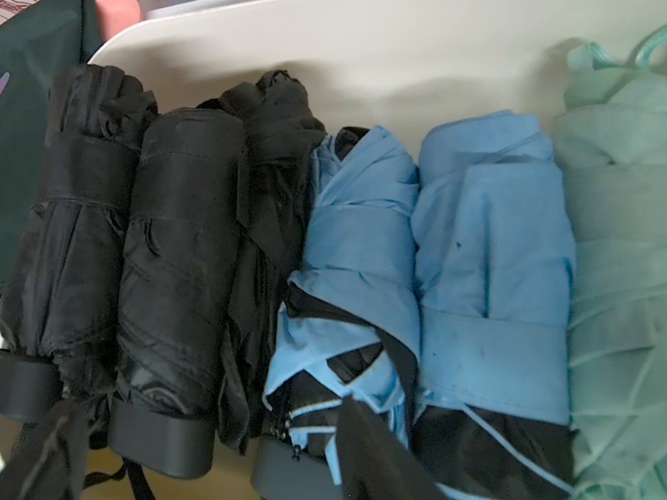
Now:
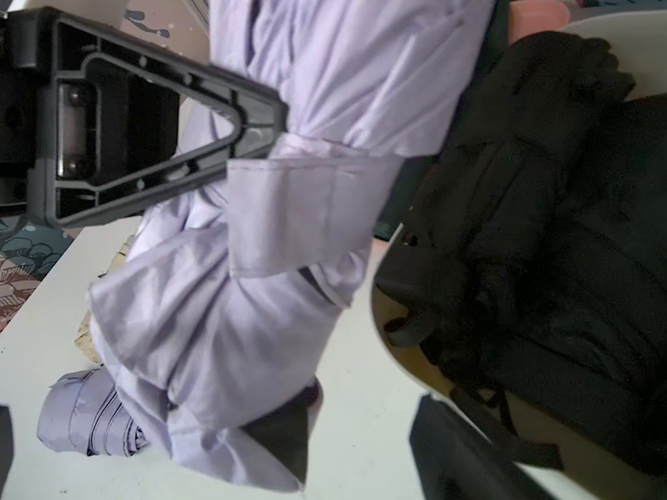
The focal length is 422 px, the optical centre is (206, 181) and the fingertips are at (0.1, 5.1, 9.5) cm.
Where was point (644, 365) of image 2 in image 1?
[201, 386]
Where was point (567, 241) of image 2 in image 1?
[129, 288]
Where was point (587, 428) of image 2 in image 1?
[177, 473]
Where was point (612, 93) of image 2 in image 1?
[135, 118]
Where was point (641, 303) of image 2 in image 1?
[184, 330]
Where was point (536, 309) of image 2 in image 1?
[123, 367]
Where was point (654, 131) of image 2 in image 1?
[165, 156]
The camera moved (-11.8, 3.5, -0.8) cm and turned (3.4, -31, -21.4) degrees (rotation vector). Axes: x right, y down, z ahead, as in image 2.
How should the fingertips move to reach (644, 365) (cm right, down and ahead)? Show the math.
In image 1: (201, 386)
Lens distortion: small
Corrected for the turn = (201, 386) rotated by (-3.4, 31, 21.4) degrees = (352, 468)
Shift in x = 352 - 644 = -292 px
Pixels from centre = 352 - 206 = 146 px
Depth = (focal length * move right - pixels from centre * move ahead) / shift = (422 * (-11.8) - 146 * (-0.8)) / (-292) = (-4979.6 - (-116.8)) / (-292) = -4862.8 / (-292) = 16.7 cm
Right of the camera ~ 17.4 cm
Down from the camera ~ 6.8 cm
From the fingertips = (right, down, depth) - fingertips = (17.4, 6.8, 16.7) - (0.1, 5.1, 9.5) = (17.3, 1.7, 7.2) cm
Would closing now pinch that exact spot? no
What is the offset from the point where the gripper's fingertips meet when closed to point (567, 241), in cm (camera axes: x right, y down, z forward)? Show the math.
In image 1: (129, 288)
Lens distortion: small
Corrected for the turn = (129, 288) rotated by (-3.4, 31, 21.4) degrees = (318, 325)
Shift in x = 318 - 567 = -249 px
Pixels from centre = 318 - 206 = 112 px
Depth = (focal length * move right - pixels from centre * move ahead) / shift = (422 * (-11.8) - 112 * (-0.8)) / (-249) = (-4979.6 - (-89.6)) / (-249) = -4890 / (-249) = 19.6 cm
Right of the camera ~ 16.8 cm
Down from the camera ~ 2.6 cm
From the fingertips = (right, down, depth) - fingertips = (16.8, 2.6, 19.6) - (0.1, 5.1, 9.5) = (16.7, -2.5, 10.1) cm
Would closing now pinch that exact spot? no
